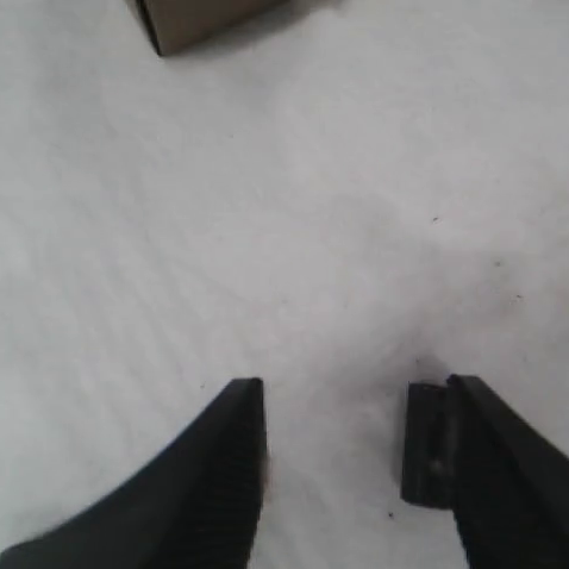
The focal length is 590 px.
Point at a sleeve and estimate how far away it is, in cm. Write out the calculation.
Location: (425, 438)
Opposite edges: (425, 383), (425, 506)
Span in the image = 506 − 383 = 123 px
Real span ≈ 3.5 cm
Depth = focal length × real span ÷ span in the image = 590 × 3.5 ÷ 123 = 16.8 cm
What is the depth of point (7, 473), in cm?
17.5
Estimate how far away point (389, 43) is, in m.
0.220
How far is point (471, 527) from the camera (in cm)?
10.1
